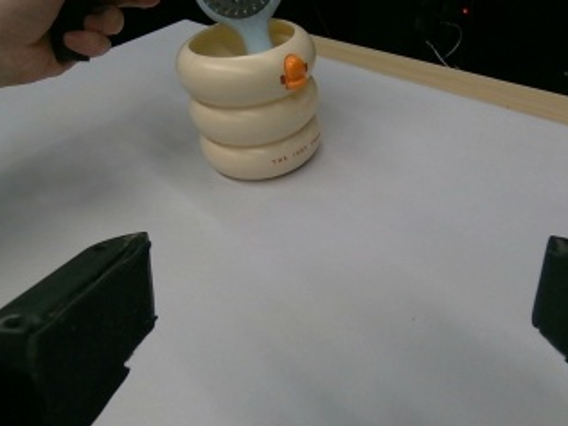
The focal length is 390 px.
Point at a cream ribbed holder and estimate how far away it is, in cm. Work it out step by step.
Position in the image: (254, 97)
Edge pixels: (191, 103), (316, 97)
Span in the image = sqrt((316 - 191)^2 + (103 - 97)^2) = 125 px
True span ≈ 9.3 cm
Depth = focal length * true span / span in the image = 390 * 9.3 / 125 = 29.0 cm
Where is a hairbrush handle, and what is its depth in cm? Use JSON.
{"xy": [69, 22], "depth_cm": 26.0}
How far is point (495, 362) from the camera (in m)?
0.189
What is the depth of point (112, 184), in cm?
33.6
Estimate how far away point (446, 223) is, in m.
0.259
